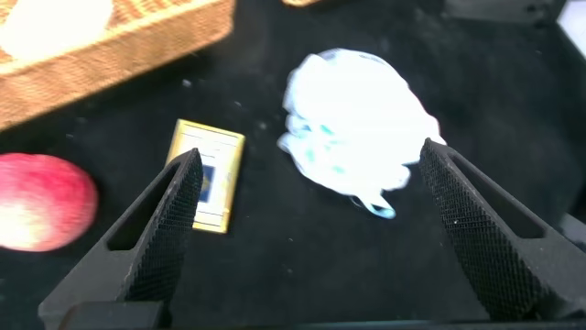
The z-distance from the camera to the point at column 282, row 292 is two hundred eighty-two millimetres.
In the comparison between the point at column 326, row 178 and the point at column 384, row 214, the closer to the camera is the point at column 326, row 178.
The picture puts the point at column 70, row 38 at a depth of two hundred sixty-three millimetres.
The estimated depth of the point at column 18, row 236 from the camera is one hundred eighty-eight millimetres.
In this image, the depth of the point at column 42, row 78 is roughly two hundred twenty-six millimetres.
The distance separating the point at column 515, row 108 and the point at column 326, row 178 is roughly three hundred ninety-eight millimetres.
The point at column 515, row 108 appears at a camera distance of four hundred seventy-two millimetres.
